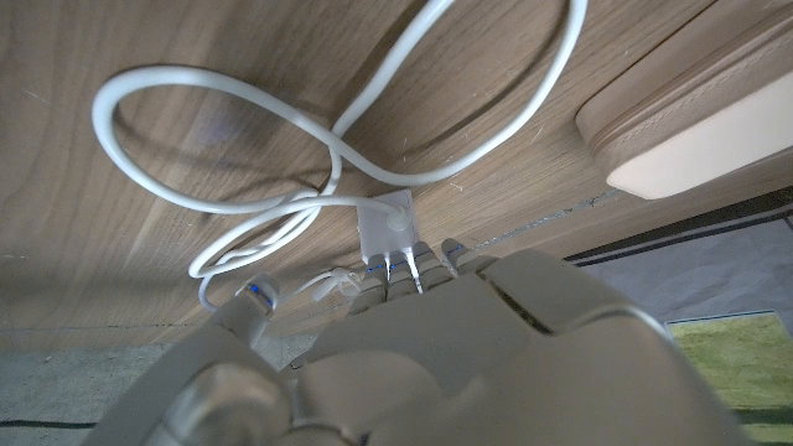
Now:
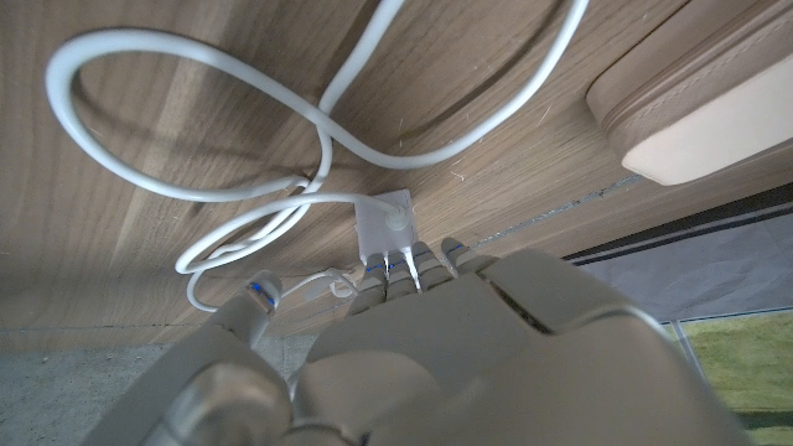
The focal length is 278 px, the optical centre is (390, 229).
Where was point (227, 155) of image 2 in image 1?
[243, 170]
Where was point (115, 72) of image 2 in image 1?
[151, 100]
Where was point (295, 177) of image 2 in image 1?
[305, 189]
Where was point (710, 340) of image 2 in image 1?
[695, 341]
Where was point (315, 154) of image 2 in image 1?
[325, 168]
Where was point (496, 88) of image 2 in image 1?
[493, 112]
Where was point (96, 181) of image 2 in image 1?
[120, 193]
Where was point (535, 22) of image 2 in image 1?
[528, 58]
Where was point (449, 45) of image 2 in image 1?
[450, 76]
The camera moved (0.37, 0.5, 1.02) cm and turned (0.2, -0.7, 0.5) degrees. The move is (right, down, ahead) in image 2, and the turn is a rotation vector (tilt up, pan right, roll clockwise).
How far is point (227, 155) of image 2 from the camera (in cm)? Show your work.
Same point in image 1: (243, 170)
Lens distortion: small
Without the rotation = (243, 170) rotated by (-0.2, 0.7, -0.5) degrees = (247, 173)
Disparity in x = 247 − 227 = 20 px
Pixels from centre = 247 − 390 = -143 px
Depth = (focal length × move right − pixels from centre × move ahead) ÷ disparity = (278 × 0.37 − (-143) × 1.02) ÷ 20 = (102.86 − (-145.86)) ÷ 20 = 248.72 ÷ 20 = 12.4 cm
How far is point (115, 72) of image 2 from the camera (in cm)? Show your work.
Same point in image 1: (151, 100)
Lens distortion: small, but non-square pixels can throw off triangulation
Depth ≈ 8.5 cm
